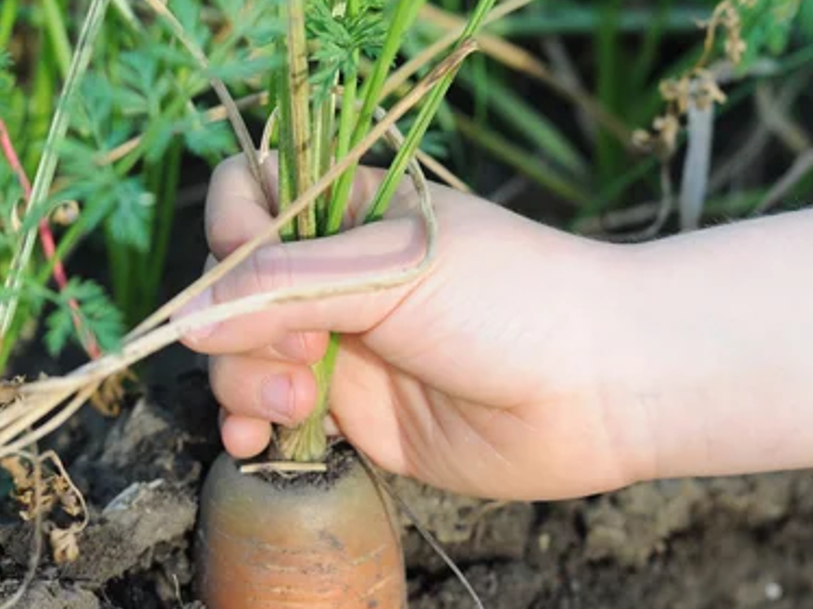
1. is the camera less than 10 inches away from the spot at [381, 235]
no
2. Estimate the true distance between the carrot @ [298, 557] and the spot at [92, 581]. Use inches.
The 3D distance between the carrot @ [298, 557] and the spot at [92, 581] comes to 2.1 inches.
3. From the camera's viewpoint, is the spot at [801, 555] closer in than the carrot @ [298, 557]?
no
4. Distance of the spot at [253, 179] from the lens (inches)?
From the lens, the spot at [253, 179] is about 20.0 inches away.
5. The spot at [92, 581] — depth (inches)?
The spot at [92, 581] sits 20.6 inches from the camera.
